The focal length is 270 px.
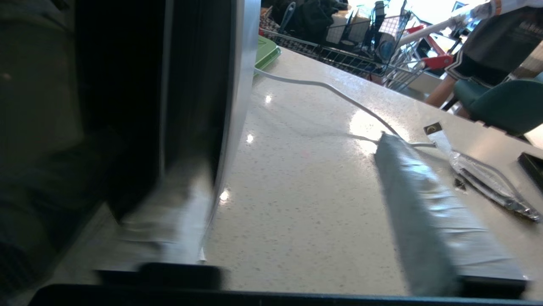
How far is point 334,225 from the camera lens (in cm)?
32.2

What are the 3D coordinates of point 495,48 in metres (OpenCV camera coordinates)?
(1.410, -0.677, 1.712)

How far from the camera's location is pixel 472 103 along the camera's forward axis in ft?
5.170

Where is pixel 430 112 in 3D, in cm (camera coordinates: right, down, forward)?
(37.1, -10.0, 63.8)

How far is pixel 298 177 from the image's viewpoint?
367mm

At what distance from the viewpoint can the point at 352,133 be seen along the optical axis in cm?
47.5

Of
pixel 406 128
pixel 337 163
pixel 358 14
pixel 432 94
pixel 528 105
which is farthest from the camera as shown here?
pixel 432 94

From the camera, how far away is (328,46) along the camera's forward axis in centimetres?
103.2

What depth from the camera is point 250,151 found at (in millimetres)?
380

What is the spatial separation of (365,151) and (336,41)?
719 millimetres

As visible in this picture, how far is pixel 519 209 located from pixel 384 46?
0.691 metres

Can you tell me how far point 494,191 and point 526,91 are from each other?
138.8 centimetres

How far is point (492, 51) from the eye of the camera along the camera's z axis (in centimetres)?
172.6

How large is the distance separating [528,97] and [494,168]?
1.315m

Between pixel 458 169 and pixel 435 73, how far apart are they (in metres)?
2.094

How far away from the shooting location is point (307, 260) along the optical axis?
27.6 centimetres

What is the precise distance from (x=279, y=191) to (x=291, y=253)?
83 millimetres

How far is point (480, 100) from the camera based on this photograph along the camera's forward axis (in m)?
1.543

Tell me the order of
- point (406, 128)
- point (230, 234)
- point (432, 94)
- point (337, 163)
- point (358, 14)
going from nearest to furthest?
point (230, 234), point (337, 163), point (406, 128), point (358, 14), point (432, 94)

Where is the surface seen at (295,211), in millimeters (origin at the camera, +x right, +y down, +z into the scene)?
(27, 67, 321)

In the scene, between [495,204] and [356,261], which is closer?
[356,261]

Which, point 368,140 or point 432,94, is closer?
point 368,140

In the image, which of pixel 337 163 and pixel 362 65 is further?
pixel 362 65
